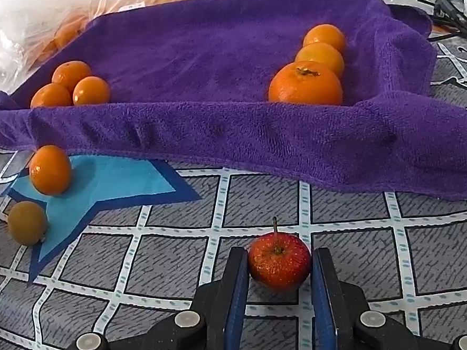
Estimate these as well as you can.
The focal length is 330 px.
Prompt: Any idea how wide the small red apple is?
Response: 2.3 centimeters

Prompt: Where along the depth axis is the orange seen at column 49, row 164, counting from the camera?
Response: 16.8 centimeters

